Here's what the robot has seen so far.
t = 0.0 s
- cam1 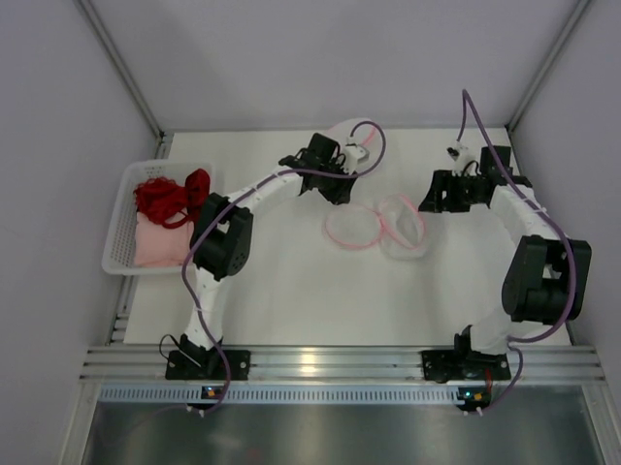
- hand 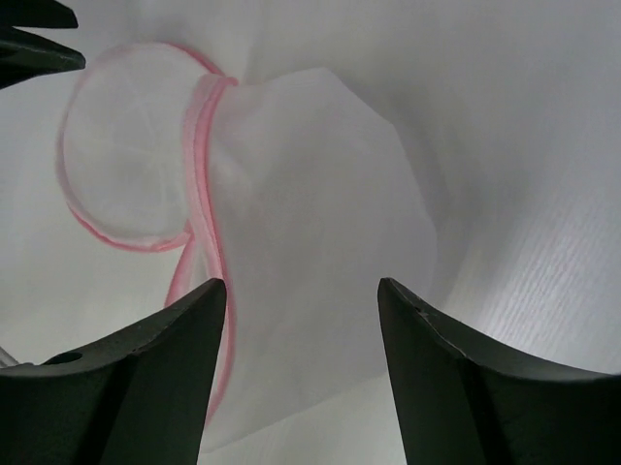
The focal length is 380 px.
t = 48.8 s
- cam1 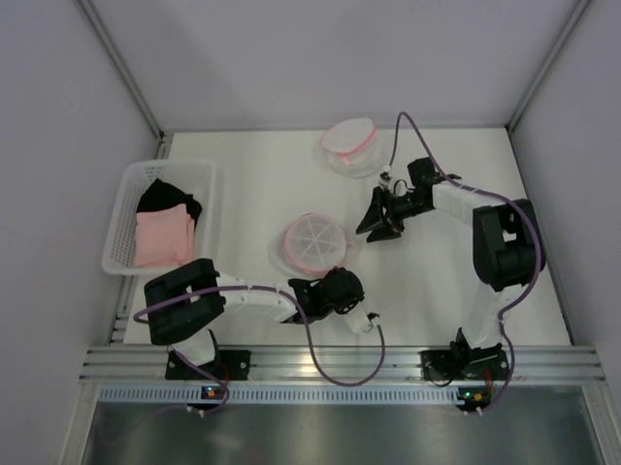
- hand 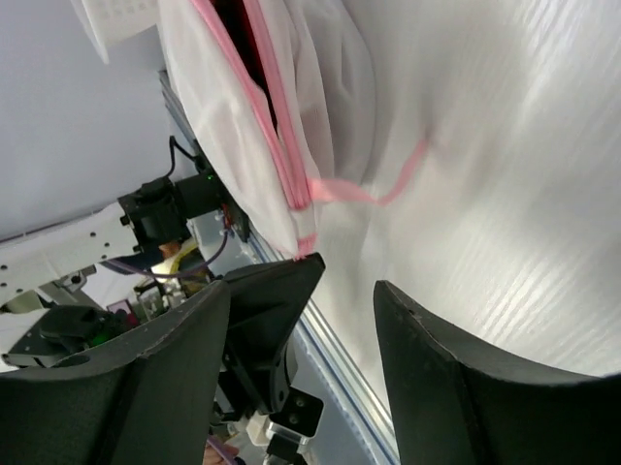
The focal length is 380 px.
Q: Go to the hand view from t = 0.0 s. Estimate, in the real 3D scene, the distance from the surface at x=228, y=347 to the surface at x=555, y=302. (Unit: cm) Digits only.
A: 21.8
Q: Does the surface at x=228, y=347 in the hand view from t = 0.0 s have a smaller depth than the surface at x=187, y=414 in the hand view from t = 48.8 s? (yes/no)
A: no
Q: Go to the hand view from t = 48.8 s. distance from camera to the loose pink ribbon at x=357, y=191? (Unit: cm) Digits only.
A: 25.5
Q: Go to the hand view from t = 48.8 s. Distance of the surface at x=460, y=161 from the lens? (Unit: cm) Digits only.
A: 16.9
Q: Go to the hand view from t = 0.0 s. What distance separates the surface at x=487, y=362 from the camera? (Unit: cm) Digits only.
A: 7.3
